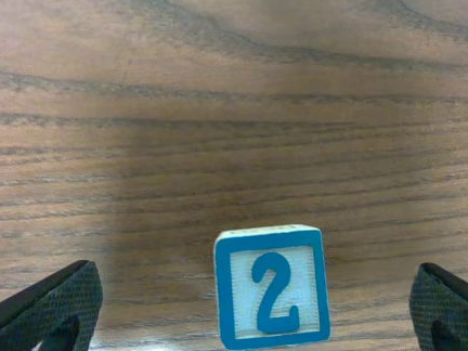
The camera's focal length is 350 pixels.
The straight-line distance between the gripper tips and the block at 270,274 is 0.6 cm.
